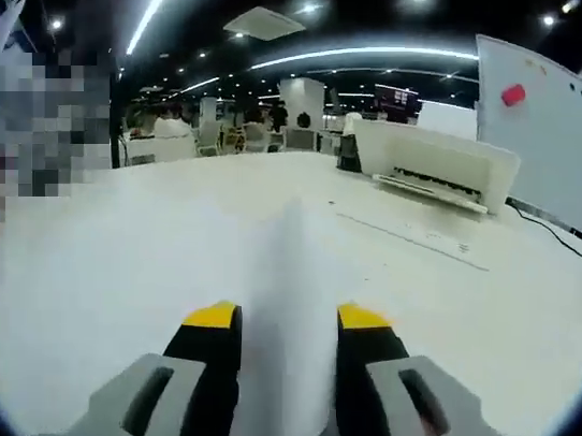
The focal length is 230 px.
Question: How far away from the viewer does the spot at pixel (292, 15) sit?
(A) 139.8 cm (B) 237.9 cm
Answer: B

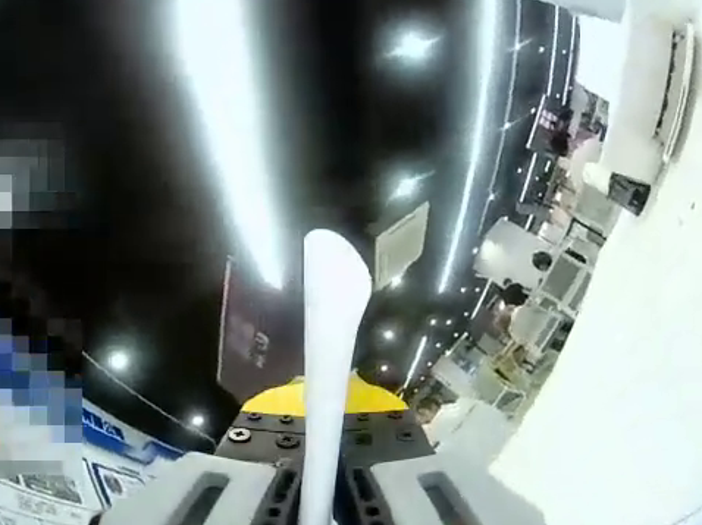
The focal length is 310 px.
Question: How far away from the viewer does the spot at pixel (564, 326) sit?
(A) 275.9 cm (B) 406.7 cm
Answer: A

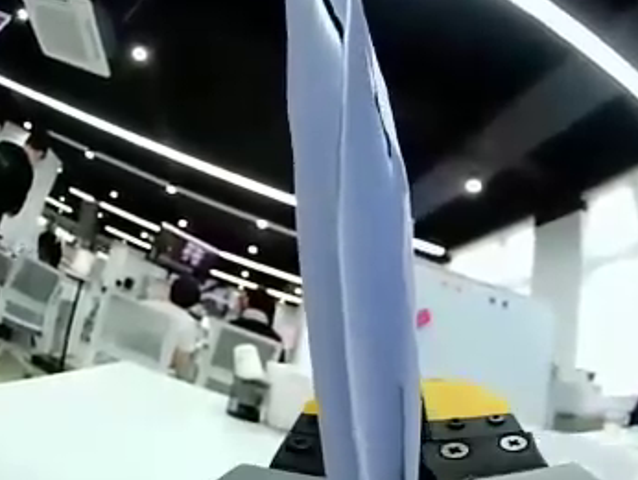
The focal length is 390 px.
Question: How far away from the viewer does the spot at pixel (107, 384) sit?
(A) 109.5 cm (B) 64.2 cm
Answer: B

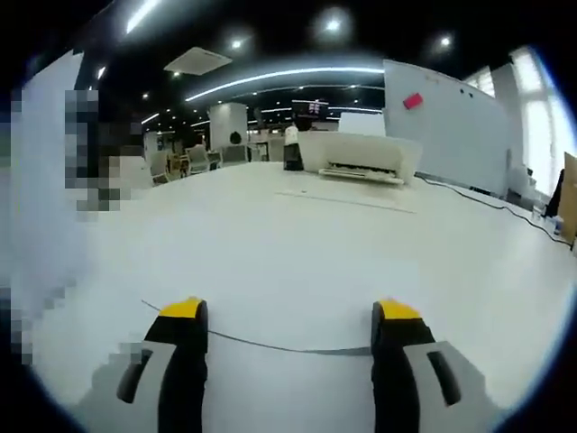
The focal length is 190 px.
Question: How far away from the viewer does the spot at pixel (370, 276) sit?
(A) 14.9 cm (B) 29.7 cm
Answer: A

